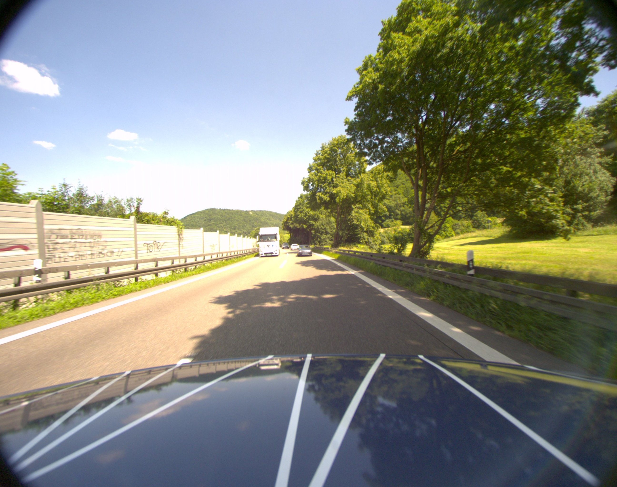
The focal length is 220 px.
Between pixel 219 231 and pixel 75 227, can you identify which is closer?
pixel 75 227

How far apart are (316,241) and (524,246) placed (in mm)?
42025

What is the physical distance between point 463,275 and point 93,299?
10857 millimetres

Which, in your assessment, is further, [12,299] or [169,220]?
[169,220]

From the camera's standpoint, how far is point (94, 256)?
904 cm

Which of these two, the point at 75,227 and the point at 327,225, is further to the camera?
the point at 327,225

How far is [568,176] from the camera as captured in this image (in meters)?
24.9

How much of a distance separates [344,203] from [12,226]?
31847 mm

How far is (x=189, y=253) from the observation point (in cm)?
1672

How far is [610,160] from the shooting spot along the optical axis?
24465mm

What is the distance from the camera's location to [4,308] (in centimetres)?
512

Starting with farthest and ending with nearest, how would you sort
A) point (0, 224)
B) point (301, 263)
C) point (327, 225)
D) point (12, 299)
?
point (327, 225) > point (301, 263) > point (0, 224) > point (12, 299)

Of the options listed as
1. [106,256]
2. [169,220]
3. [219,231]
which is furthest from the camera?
[219,231]

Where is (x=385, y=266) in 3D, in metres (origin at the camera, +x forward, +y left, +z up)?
(10.12, -3.52, -0.98)

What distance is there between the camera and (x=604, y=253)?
44.7 ft

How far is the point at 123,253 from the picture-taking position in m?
10.5

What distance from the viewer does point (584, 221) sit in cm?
2293

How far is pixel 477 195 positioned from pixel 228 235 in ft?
79.1

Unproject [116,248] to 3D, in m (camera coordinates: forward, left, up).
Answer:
(10.06, 8.99, -0.12)

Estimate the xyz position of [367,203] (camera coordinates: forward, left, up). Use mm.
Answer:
(30979, -8299, 6028)

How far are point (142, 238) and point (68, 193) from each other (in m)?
4.05

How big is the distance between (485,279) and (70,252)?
13214mm

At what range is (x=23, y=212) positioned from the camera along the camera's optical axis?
6.72 meters
